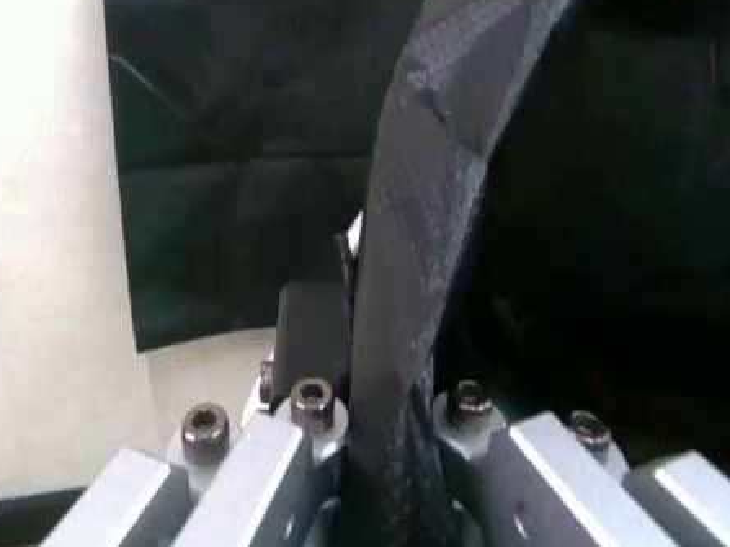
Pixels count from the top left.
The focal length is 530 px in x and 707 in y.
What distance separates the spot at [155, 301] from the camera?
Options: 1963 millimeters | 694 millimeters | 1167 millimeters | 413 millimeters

413 millimeters

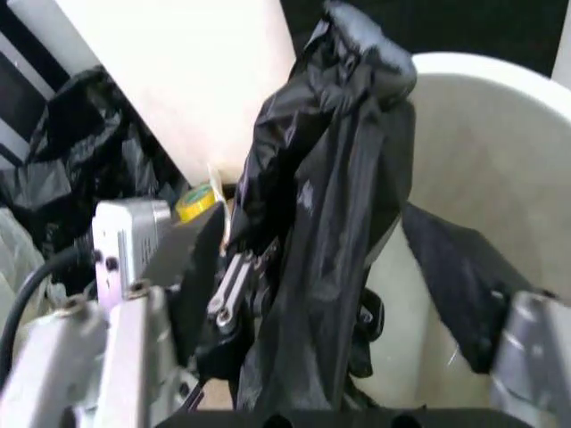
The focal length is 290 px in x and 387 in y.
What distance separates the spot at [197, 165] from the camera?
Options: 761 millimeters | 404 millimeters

761 millimeters

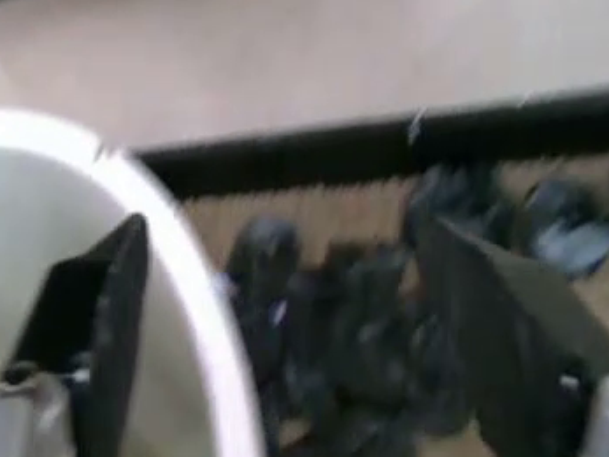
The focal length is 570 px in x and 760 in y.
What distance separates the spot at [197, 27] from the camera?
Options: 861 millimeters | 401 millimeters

401 millimeters

